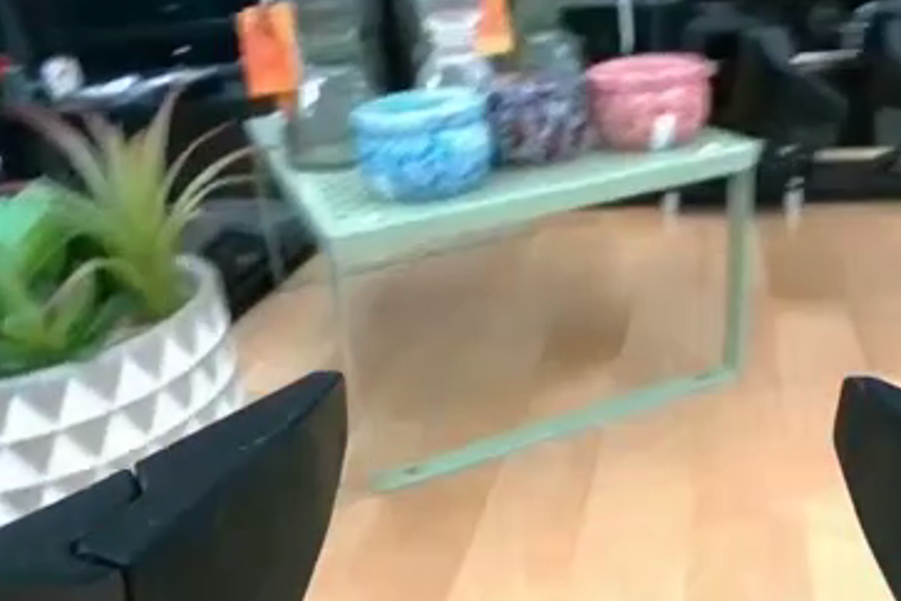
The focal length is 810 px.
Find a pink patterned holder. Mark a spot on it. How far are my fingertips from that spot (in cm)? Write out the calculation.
Where the fingertips would meet: at (588, 410), depth ≈ 11.0 cm
Pink patterned holder: at (651, 85), depth ≈ 39.1 cm
Forward = object depth - fingertip depth = 39.1 - 11.0 = 28.1 cm
Right of the fingertips ≈ 5.7 cm
Down from the fingertips ≈ -10.9 cm
Total distance = √(forward² + right² + down²) = √(28.1² + 5.7² + (-10.9)²) = 30.7 cm
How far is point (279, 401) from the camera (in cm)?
9.3
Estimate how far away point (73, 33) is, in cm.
293.9
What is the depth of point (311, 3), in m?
0.46
